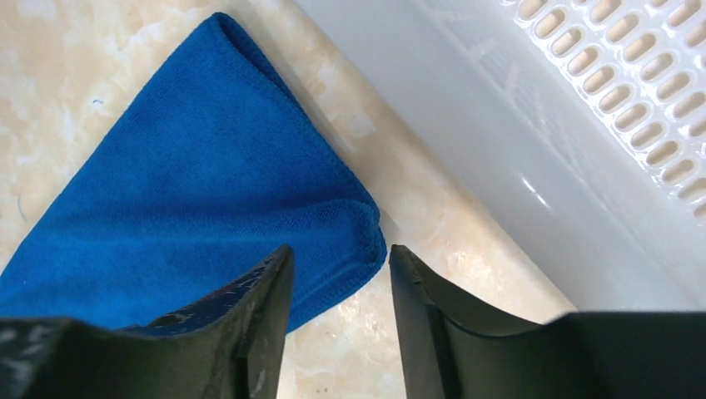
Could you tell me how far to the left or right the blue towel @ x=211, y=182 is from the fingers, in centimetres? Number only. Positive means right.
-7.2
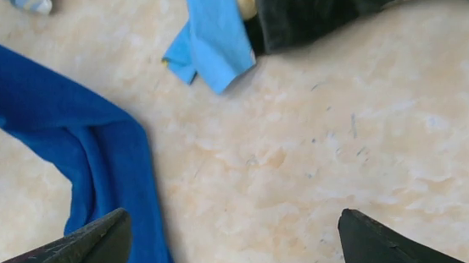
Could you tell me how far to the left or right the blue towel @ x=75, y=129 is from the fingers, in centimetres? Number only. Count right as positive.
-17.8
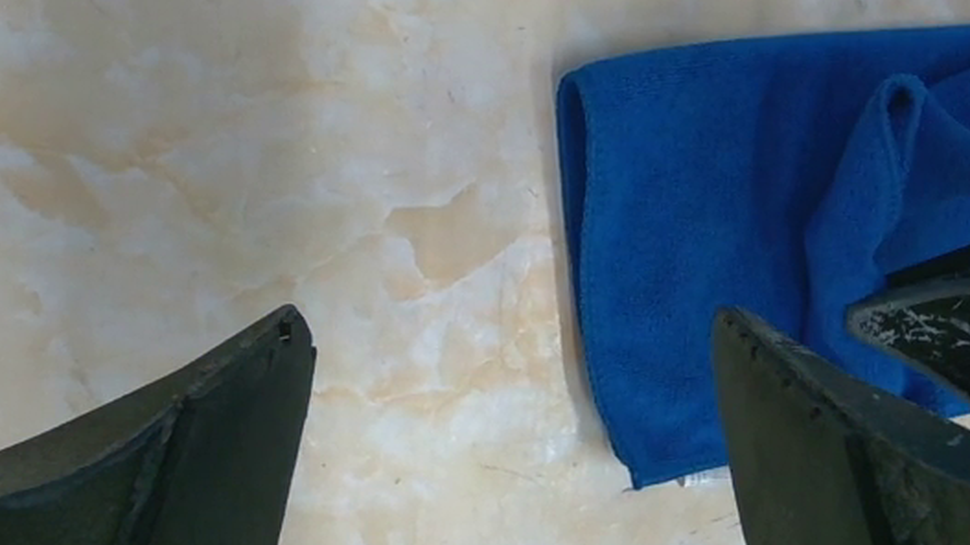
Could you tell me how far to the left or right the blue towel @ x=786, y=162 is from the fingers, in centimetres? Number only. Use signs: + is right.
+9.2
